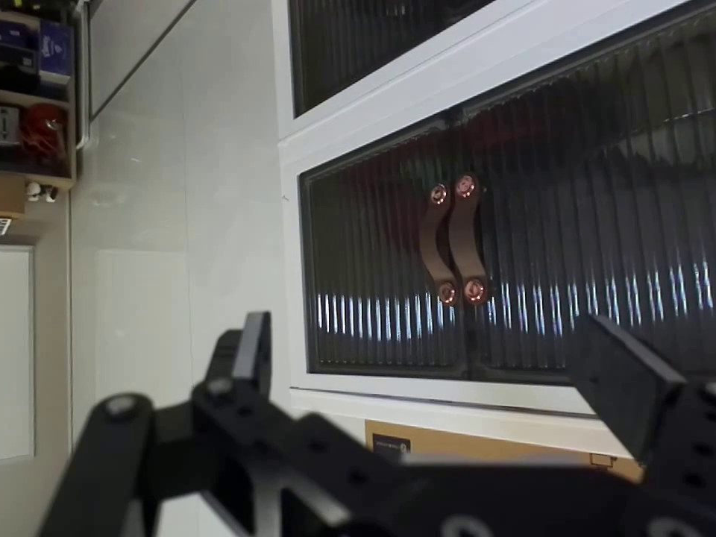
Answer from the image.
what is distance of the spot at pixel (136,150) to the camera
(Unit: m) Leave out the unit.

1.73

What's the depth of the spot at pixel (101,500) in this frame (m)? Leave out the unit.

0.08

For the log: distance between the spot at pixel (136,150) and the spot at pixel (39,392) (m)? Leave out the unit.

1.18

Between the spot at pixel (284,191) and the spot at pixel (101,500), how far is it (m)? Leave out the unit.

0.51

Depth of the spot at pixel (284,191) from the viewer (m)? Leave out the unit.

0.58

